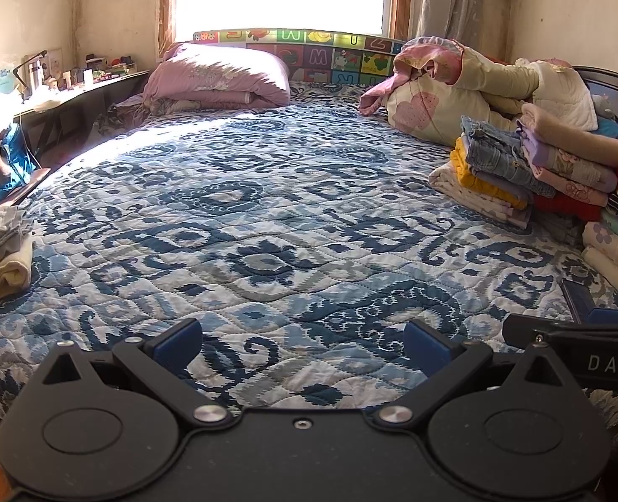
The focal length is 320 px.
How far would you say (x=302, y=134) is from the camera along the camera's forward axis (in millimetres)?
964

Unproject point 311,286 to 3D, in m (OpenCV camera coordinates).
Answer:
(0.003, 0.045, 0.398)

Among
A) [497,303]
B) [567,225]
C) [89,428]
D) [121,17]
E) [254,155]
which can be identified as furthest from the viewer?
[121,17]

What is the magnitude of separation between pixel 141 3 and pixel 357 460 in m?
2.310

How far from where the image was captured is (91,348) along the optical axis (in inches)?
11.04

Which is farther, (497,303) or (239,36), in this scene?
(239,36)

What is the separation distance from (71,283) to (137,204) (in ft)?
0.774

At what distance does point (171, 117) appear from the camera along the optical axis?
1.166 m

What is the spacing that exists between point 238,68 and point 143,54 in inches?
37.87

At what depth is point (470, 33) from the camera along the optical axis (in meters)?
1.407

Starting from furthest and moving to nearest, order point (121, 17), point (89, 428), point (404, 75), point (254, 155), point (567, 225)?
point (121, 17)
point (404, 75)
point (254, 155)
point (567, 225)
point (89, 428)

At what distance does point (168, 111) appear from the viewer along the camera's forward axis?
1.247 meters

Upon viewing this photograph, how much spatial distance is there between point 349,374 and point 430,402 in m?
0.257

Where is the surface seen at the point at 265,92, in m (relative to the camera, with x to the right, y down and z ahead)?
(-0.189, -0.697, 1.247)

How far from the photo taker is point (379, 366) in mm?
311

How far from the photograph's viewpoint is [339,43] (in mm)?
1522

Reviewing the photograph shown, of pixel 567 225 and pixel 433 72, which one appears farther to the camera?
pixel 433 72

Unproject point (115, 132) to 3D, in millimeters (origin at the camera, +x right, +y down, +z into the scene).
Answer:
(-1077, -663, 1422)

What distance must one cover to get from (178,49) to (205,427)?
1.591 metres

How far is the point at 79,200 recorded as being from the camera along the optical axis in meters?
0.557

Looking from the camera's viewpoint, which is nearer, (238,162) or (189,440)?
(189,440)

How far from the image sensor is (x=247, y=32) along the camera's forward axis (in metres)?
1.476

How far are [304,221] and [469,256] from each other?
0.937ft
